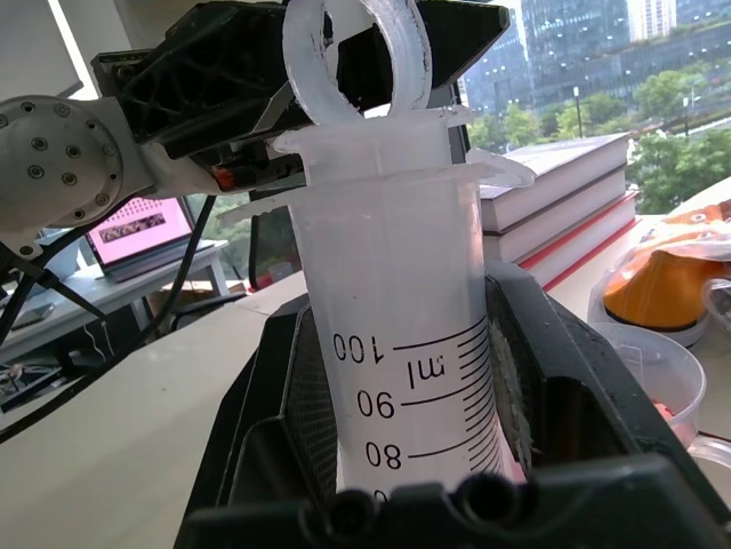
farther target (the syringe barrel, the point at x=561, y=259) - the point at x=561, y=259
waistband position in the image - waistband not visible
